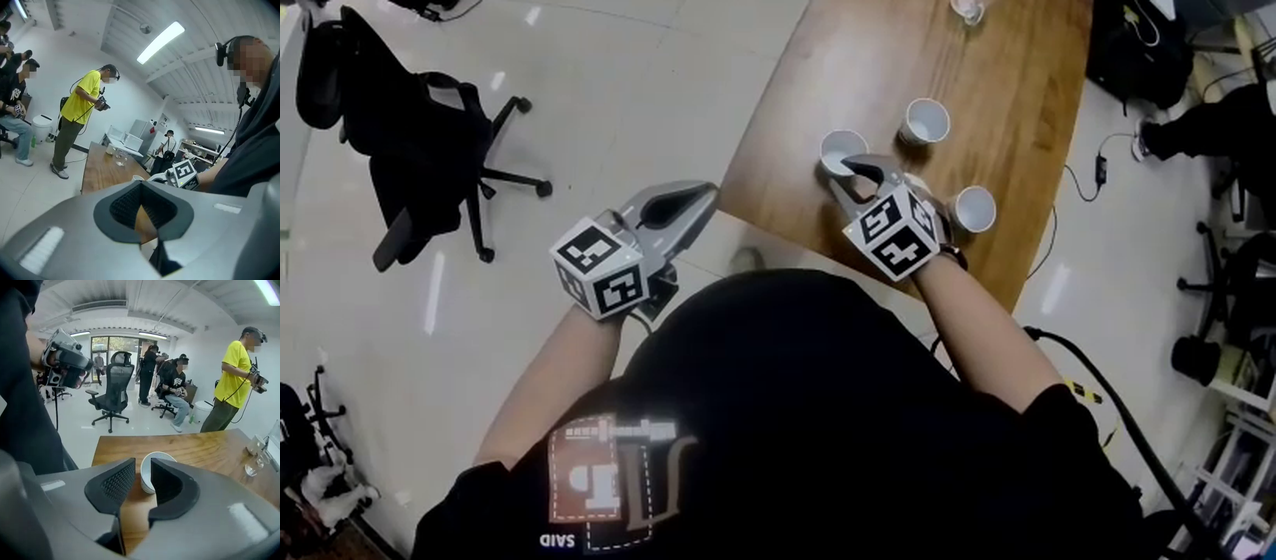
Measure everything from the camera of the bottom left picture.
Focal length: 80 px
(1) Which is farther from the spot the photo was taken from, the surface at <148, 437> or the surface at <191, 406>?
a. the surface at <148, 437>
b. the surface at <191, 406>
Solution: b. the surface at <191, 406>
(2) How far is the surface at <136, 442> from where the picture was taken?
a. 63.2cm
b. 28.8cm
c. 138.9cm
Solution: b. 28.8cm
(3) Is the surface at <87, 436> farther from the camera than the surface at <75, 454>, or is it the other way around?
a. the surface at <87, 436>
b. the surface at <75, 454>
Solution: a. the surface at <87, 436>
